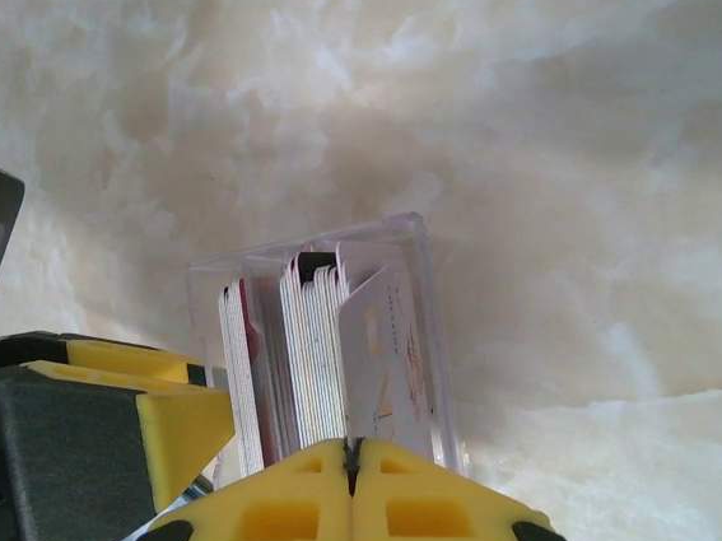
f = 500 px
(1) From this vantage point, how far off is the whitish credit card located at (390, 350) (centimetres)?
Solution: roughly 15.4 cm
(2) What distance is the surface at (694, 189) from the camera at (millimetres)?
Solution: roughly 149 mm
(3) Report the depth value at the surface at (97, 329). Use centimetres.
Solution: roughly 27.5 cm
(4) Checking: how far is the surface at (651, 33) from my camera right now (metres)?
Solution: roughly 0.153 m
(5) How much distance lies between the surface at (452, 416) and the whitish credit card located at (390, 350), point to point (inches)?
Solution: roughly 2.0 in
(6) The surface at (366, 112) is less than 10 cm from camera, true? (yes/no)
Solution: no
